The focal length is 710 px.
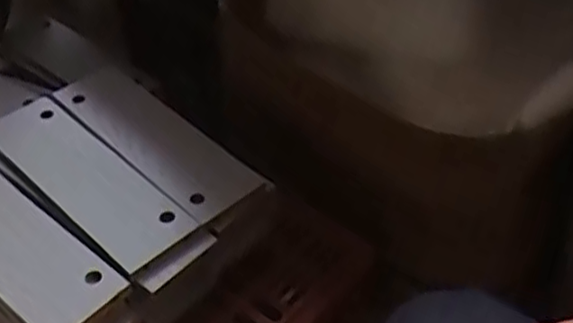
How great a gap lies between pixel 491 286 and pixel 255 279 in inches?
10.50

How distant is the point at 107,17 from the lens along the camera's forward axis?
45.70 inches

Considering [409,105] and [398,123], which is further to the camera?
[409,105]

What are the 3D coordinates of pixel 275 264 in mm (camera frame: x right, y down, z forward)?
(-12, 106, 732)

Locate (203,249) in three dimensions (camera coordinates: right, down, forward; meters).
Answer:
(-0.077, 0.082, 0.657)

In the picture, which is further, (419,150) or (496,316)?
(419,150)

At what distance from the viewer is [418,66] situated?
0.761 meters

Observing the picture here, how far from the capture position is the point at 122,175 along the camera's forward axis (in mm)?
683

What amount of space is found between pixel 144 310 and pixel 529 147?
360 mm

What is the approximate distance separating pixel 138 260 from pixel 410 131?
27.2 cm

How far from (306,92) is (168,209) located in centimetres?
19.0

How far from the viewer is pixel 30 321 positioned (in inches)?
22.39

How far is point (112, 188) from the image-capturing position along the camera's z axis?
679 mm

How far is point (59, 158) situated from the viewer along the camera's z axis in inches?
27.71

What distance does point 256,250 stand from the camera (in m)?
0.710

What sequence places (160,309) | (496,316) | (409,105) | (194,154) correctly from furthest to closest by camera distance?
(409,105) > (194,154) > (160,309) > (496,316)

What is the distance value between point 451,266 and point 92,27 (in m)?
0.804

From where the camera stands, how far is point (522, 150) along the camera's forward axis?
60.1 cm

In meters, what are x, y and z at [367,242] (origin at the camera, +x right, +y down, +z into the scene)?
(0.094, 0.094, 0.825)

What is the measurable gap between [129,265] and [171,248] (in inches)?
1.67

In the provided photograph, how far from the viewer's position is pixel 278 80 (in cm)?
76.7

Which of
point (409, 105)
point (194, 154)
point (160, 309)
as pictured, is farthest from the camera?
point (409, 105)
